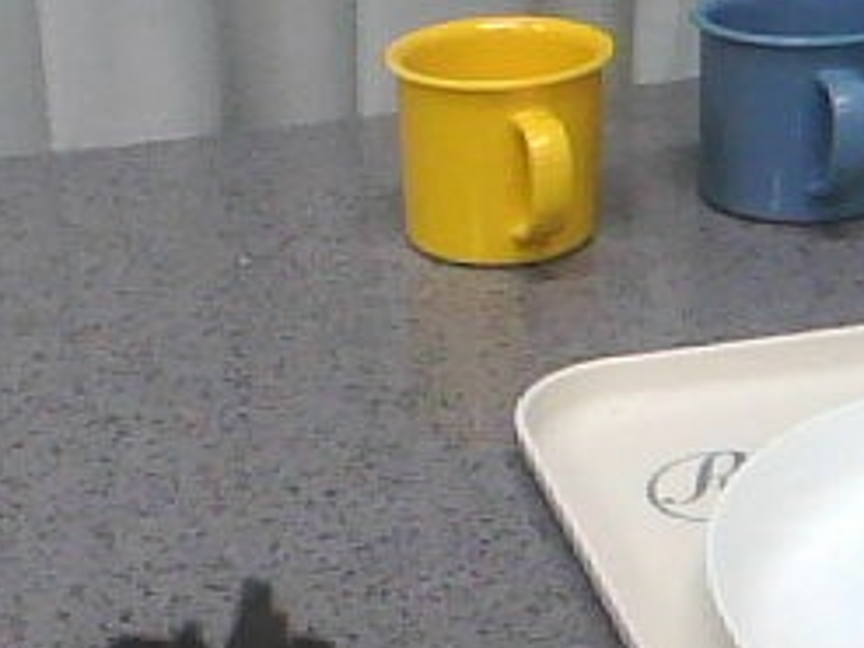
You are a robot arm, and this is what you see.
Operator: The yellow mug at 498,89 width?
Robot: To grasp the yellow mug at 498,89, the gripper must open about 65 mm.
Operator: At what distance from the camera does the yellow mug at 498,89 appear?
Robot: The camera is separated from the yellow mug at 498,89 by 548 mm.
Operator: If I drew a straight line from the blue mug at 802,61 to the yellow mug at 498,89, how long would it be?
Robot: From the blue mug at 802,61 to the yellow mug at 498,89 it is 104 mm.
